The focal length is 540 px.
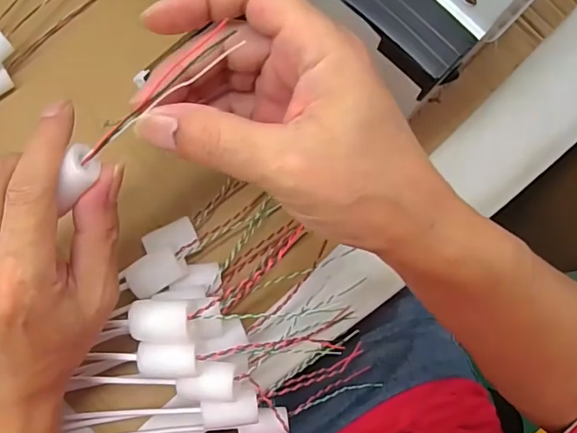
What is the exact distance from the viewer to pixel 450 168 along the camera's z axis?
1.274 feet

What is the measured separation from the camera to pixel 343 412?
465 millimetres

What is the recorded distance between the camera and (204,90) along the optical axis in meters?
0.234

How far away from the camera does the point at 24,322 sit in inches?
7.67

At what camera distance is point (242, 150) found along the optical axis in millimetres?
193

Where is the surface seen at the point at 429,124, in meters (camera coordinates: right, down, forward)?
(0.105, -0.070, 0.386)

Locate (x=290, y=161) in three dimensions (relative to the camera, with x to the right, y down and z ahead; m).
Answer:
(0.001, -0.020, 0.190)

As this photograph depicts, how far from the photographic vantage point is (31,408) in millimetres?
233

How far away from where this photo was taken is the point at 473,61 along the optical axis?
40.1 cm

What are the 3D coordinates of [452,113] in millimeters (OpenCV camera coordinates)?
(126, -80, 391)

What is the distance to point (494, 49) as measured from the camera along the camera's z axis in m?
0.409

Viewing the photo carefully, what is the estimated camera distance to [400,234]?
202 mm

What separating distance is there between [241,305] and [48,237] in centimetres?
16.5
